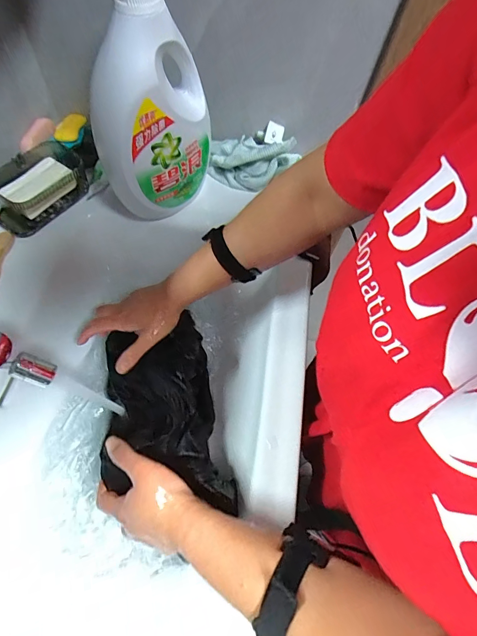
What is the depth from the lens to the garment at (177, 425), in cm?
48.7
